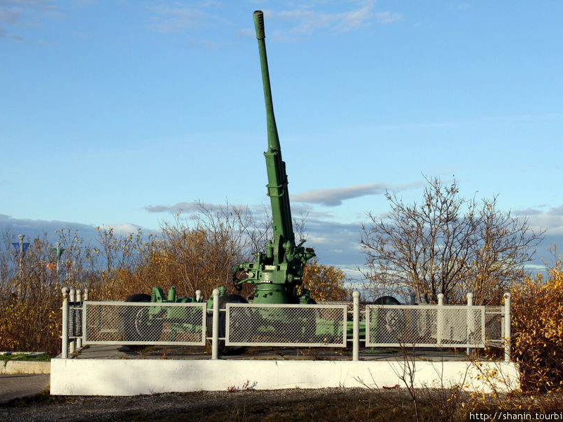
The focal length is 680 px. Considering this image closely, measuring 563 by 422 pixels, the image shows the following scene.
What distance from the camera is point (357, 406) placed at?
33.1 feet

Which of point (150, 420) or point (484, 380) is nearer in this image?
point (150, 420)

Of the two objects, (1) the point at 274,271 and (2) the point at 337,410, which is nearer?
(2) the point at 337,410

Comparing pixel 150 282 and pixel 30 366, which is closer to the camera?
pixel 30 366

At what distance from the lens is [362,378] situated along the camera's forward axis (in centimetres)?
1165

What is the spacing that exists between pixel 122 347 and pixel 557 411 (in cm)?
823

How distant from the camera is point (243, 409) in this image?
9605 millimetres

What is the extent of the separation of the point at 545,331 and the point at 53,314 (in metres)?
12.4

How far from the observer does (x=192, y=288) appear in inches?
814

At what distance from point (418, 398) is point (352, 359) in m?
1.62

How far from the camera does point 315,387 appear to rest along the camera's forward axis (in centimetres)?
1157

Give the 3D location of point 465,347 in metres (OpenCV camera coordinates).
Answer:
(3.41, 2.52, 12.55)

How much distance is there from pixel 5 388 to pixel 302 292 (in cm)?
627

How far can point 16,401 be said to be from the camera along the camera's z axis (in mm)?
10680

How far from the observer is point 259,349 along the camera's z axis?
13379 mm

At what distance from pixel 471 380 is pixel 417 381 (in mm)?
921

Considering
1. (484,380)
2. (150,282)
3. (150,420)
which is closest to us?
(150,420)

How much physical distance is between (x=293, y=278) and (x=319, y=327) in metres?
2.37

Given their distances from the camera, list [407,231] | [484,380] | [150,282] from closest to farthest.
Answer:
1. [484,380]
2. [407,231]
3. [150,282]

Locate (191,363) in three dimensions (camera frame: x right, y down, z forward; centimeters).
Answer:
(-154, 260, 1151)

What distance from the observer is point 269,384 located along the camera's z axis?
11.5 m

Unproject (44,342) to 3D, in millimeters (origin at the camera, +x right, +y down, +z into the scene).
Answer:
(-6262, 3472, 17801)

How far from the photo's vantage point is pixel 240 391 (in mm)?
11361
